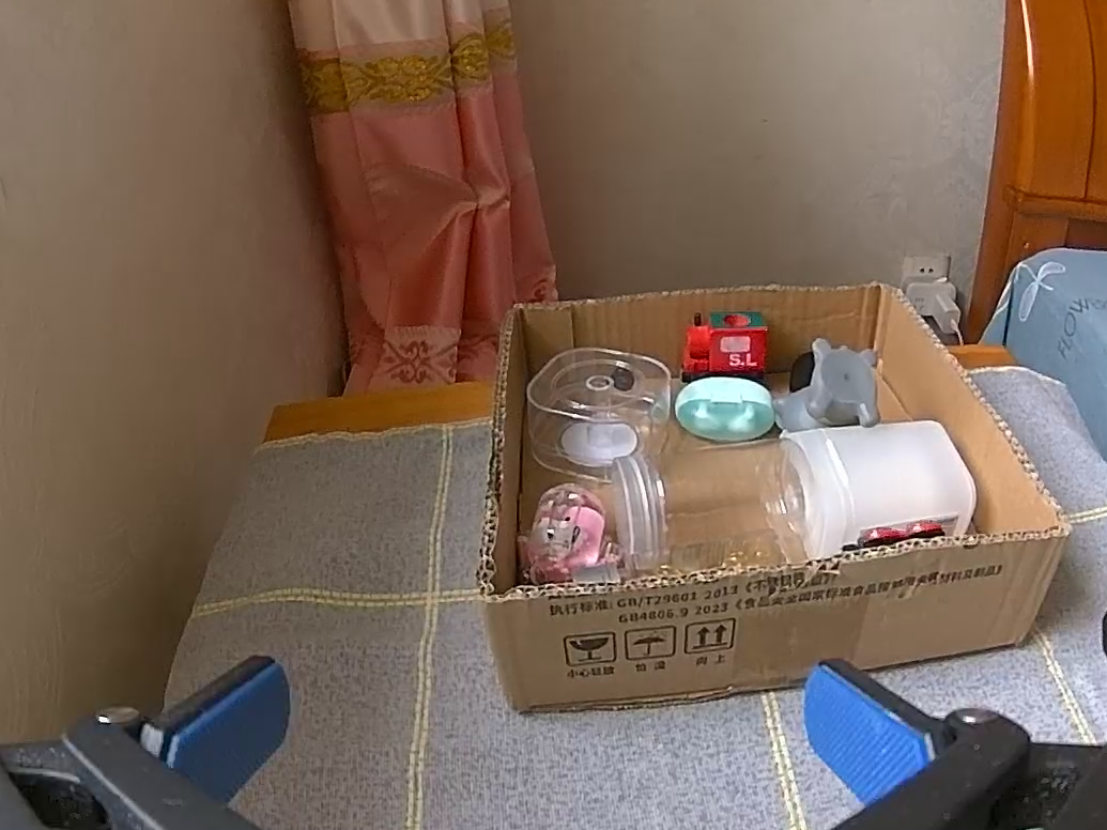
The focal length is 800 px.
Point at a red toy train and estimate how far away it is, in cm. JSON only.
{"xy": [731, 344], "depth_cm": 46.3}
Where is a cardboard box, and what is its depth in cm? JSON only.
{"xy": [916, 600], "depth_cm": 29.7}
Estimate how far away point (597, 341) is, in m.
0.490
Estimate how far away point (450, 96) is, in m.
0.710
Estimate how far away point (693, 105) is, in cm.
101.5
